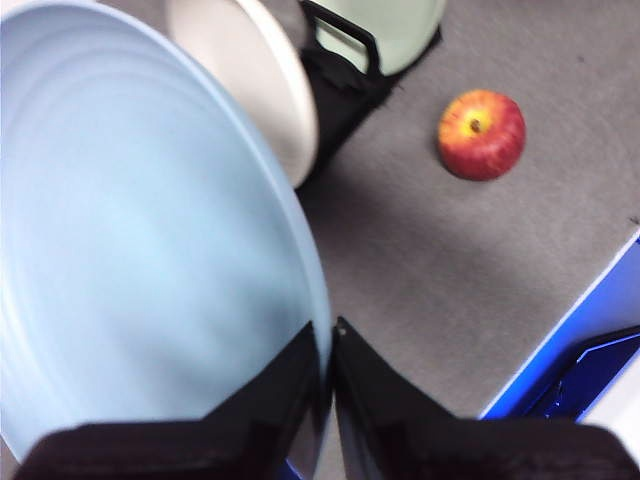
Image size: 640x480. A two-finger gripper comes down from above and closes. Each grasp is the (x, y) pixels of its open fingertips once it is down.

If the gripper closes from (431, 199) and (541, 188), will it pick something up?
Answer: No

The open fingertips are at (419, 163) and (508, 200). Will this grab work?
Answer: No

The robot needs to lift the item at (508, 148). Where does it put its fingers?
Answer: [[429, 148], [536, 134]]

